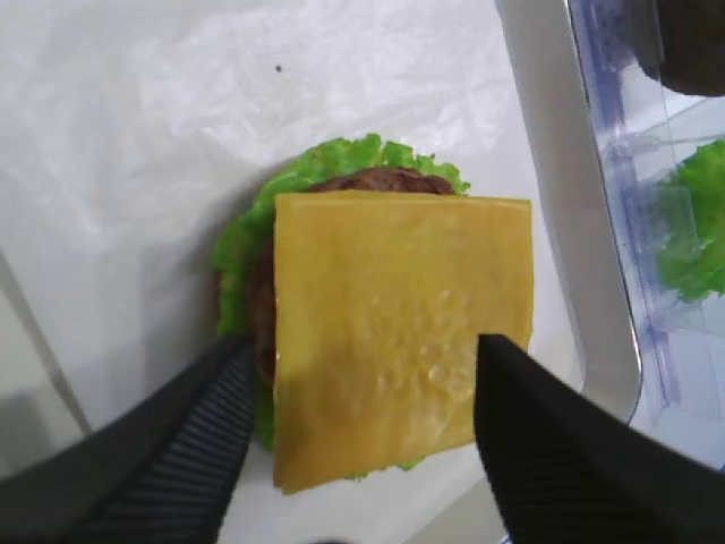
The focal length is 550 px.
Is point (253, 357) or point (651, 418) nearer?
point (253, 357)

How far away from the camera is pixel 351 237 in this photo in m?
0.152

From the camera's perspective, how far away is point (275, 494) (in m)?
0.197

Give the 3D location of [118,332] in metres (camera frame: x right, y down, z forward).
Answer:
(-0.073, 0.026, 0.166)

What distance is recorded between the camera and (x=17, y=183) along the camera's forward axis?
0.150m

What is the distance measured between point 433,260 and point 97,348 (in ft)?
0.334

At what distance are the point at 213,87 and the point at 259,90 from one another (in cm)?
1.5

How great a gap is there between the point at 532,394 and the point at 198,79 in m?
0.137

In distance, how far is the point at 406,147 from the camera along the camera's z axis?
188 mm

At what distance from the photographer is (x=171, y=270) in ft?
0.565

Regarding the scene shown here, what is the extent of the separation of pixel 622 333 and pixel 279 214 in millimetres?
199

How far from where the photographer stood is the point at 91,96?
0.158 m

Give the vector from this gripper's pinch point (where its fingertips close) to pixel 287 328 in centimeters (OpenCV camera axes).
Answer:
(-2.1, -0.6, 2.4)

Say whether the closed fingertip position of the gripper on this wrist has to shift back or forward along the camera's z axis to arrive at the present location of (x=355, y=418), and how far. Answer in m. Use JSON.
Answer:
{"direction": "forward", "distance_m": 0.036}

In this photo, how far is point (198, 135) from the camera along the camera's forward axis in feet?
0.570

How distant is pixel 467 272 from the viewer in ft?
0.571

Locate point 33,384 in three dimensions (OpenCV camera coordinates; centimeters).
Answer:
(-9.2, 3.9, 15.6)

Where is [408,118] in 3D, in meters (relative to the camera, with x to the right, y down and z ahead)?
(0.017, -0.049, 0.215)

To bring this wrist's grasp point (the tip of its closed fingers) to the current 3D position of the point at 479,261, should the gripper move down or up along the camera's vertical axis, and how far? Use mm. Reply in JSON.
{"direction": "up", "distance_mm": 23}

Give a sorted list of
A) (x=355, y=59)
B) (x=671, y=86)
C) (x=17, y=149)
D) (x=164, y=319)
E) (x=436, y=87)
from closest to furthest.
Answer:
(x=17, y=149)
(x=164, y=319)
(x=355, y=59)
(x=436, y=87)
(x=671, y=86)

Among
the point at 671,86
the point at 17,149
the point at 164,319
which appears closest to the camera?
the point at 17,149

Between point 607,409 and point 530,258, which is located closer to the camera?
point 530,258

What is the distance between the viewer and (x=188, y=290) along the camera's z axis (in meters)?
0.175

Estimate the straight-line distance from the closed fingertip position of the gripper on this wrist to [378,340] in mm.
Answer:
38

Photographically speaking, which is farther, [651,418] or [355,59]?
[651,418]

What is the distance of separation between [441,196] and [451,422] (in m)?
0.071

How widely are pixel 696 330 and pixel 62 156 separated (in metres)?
0.314
